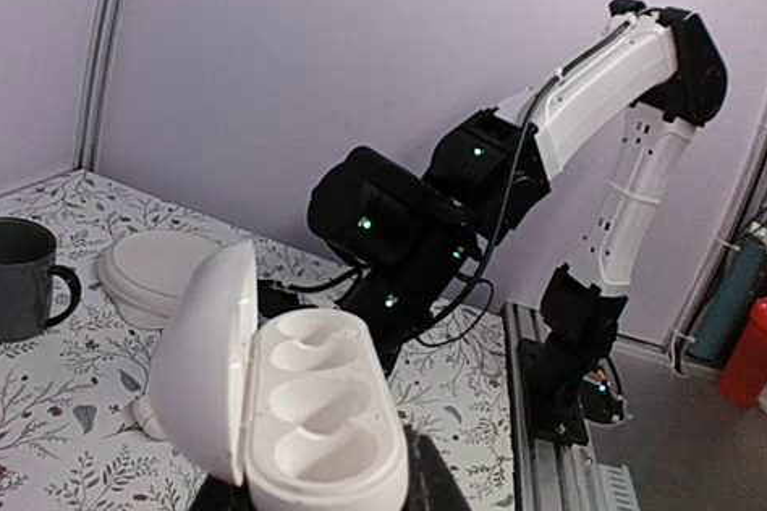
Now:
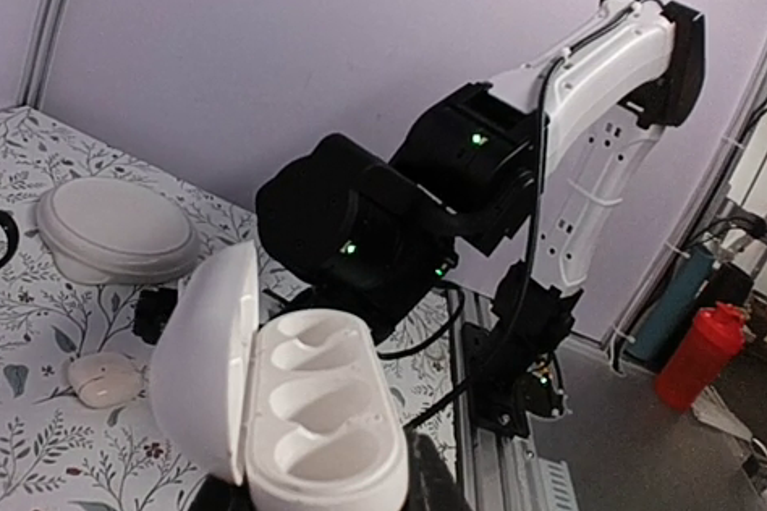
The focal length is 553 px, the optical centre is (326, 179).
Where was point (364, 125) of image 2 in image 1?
[406, 157]
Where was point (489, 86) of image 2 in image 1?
[495, 110]
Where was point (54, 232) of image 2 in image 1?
[115, 283]
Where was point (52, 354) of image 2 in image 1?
[118, 394]
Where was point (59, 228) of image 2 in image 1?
[119, 280]
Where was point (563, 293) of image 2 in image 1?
[604, 291]
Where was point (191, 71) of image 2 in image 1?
[235, 123]
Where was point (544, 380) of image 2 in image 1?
[602, 388]
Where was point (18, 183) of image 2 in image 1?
[79, 241]
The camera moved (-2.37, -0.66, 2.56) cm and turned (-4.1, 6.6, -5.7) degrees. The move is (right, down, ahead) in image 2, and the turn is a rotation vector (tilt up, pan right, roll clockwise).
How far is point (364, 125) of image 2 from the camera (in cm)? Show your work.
Same point in image 1: (406, 157)
Lens distortion: small
Corrected for the turn = (406, 157) rotated by (4.1, -6.6, 5.7) degrees = (346, 123)
Parallax in x = 346 - 364 = -18 px
Pixels from centre = 346 - 326 = 20 px
Depth = (focal length * move right - pixels from centre * move ahead) / parallax = (553 * (-2.37) - 20 * 2.56) / (-18) = (-1310.61 - 51.2) / (-18) = -1361.81 / (-18) = 75.7 cm
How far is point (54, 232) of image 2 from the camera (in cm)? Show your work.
Same point in image 1: (115, 283)
Lens distortion: too large to triangulate
Depth ≈ 49.6 cm
